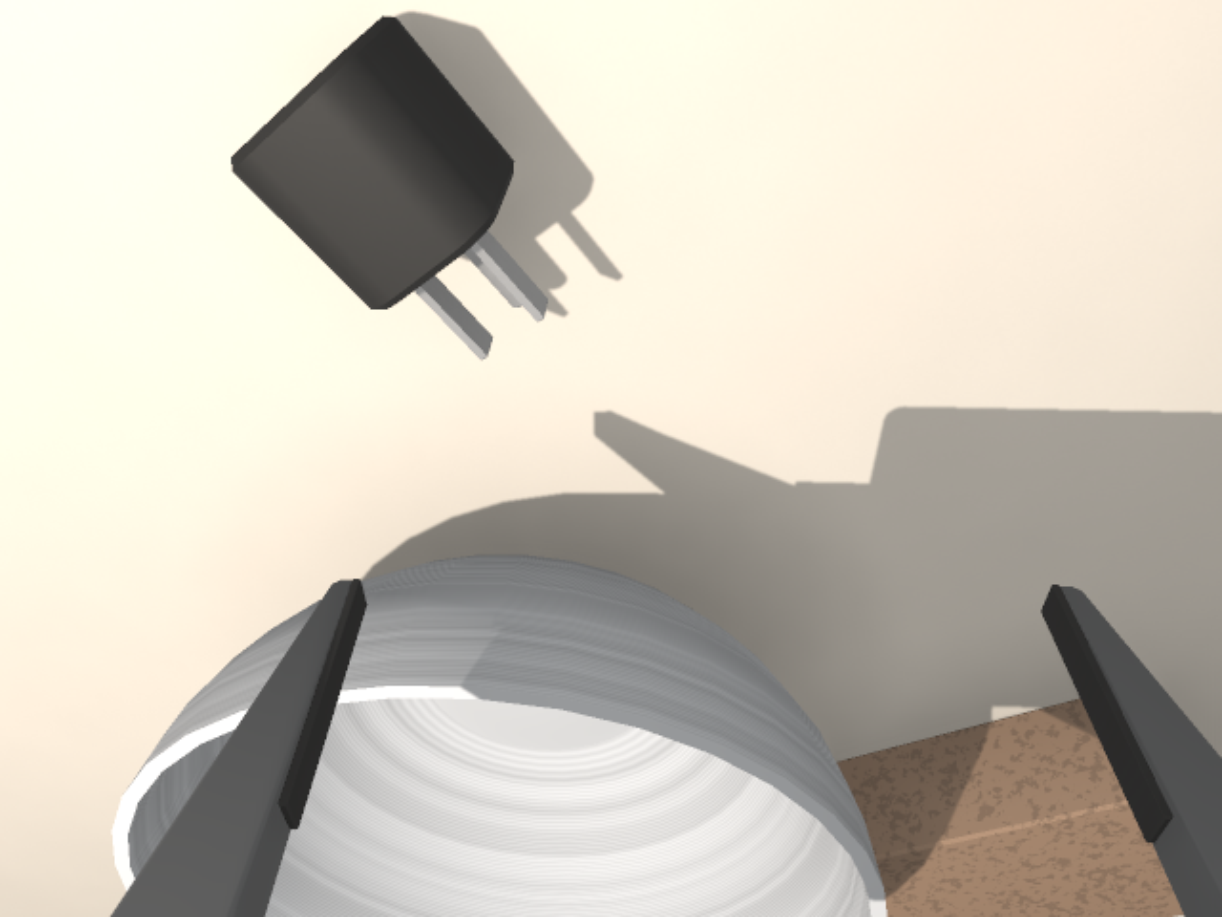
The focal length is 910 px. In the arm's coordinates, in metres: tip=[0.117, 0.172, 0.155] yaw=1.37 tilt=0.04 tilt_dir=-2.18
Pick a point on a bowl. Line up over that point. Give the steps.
Bowl: pixel (537, 774)
Spot straight below the gripper: (696, 358)
Gap right in the picture ≈ -0.038 m
Gap up in the picture ≈ -0.137 m
Picture right, in the arm's axes = (cos(yaw), sin(yaw)) = (cos(1.37), sin(1.37)) = (0.199, 0.980)
Picture up, in the arm's axes = (-sin(yaw), cos(yaw)) = (-0.980, 0.199)
Move = gap right * picture right + gap up * picture up = -0.038 * (0.199, 0.980) + (-0.137) * (-0.980, 0.199) = (0.127, -0.065) m
Goal = tip + move = (0.117, 0.172) + (0.127, -0.065) = (0.244, 0.107) m
Length of the move = sqrt(0.127^2 + (-0.065)^2) = 0.143 m
Lined up already (within 0.02 m)? 0.143 >= 0.02, so no
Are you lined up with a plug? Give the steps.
Plug: pixel (390, 180)
Spot straight below the gripper: (696, 358)
Gap right in the picture ≈ -0.045 m
Gap up in the picture ≈ 0.048 m
Picture right, in the arm's axes = (cos(yaw), sin(yaw)) = (cos(1.37), sin(1.37)) = (0.199, 0.980)
Picture up, in the arm's axes = (-sin(yaw), cos(yaw)) = (-0.980, 0.199)
Move = gap right * picture right + gap up * picture up = -0.045 * (0.199, 0.980) + 0.048 * (-0.980, 0.199) = (-0.056, -0.035) m
Goal = tip + move = (0.117, 0.172) + (-0.056, -0.035) = (0.061, 0.137) m
Length of the move = sqrt((-0.056)^2 + (-0.035)^2) = 0.066 m
Lined up (within 0.02 m)? 0.066 >= 0.02, so no
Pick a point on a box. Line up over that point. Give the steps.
Box: pixel (1007, 824)
Spot straight below the gripper: (696, 358)
Gap right in the picture ≈ 0.081 m
Gap up in the picture ≈ -0.112 m
Picture right, in the arm's axes = (cos(yaw), sin(yaw)) = (cos(1.37), sin(1.37)) = (0.199, 0.980)
Picture up, in the arm's axes = (-sin(yaw), cos(yaw)) = (-0.980, 0.199)
Move = gap right * picture right + gap up * picture up = 0.081 * (0.199, 0.980) + (-0.112) * (-0.980, 0.199) = (0.126, 0.057) m
Goal = tip + move = (0.117, 0.172) + (0.126, 0.057) = (0.243, 0.229) m
Length of the move = sqrt(0.126^2 + 0.057^2) = 0.138 m
Lined up already (within 0.02 m)? 0.138 >= 0.02, so no
